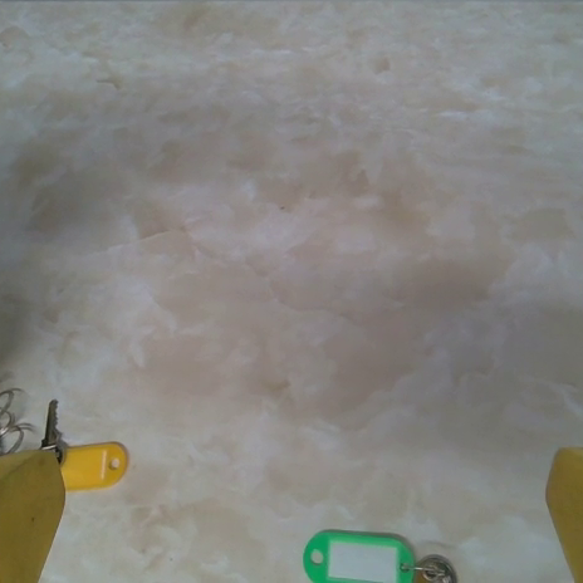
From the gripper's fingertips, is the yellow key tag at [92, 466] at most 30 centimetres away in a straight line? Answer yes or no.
yes

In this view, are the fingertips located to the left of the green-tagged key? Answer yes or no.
yes

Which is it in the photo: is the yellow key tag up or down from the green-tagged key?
up

